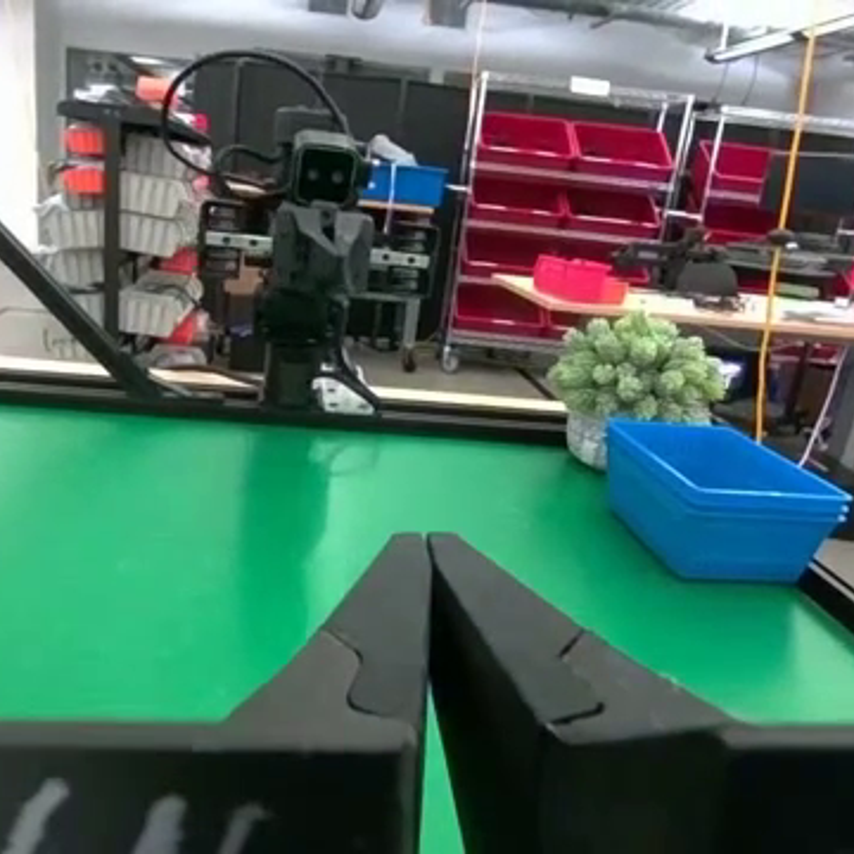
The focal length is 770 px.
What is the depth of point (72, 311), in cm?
71.3
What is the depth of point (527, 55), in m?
4.673
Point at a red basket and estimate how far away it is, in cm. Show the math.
Pixel: (525, 141)
Opposite edges: (481, 135), (573, 145)
Size in pixels = √((573 - 481)² + (145 - 135)²) = 93 px
True size ≈ 53.7 cm
Depth = focal length × true size / size in pixels = 770 × 53.7 / 93 = 444.6 cm
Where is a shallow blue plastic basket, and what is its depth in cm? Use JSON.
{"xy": [731, 513], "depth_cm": 50.3}
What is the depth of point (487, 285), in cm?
463.3
